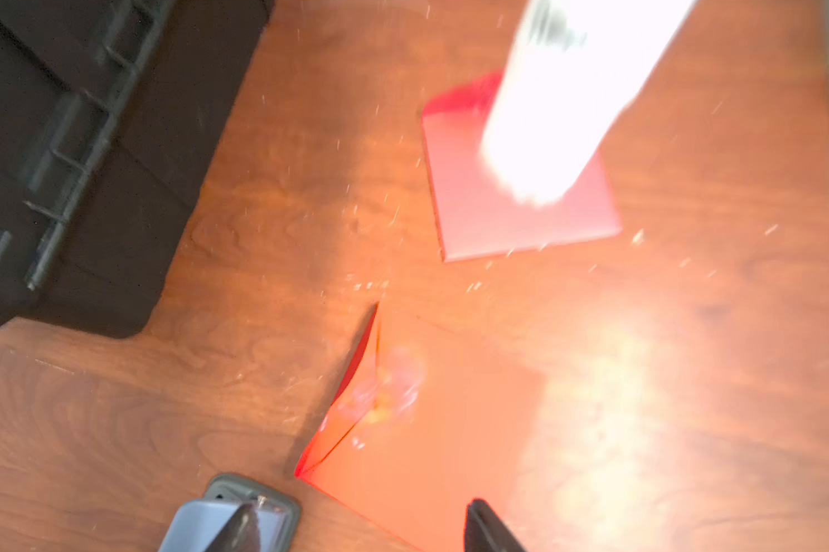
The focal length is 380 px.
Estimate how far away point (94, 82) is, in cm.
20.7
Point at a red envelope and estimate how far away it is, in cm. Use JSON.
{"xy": [416, 445], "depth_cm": 26.2}
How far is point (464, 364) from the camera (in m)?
0.280
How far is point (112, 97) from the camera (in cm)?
21.9
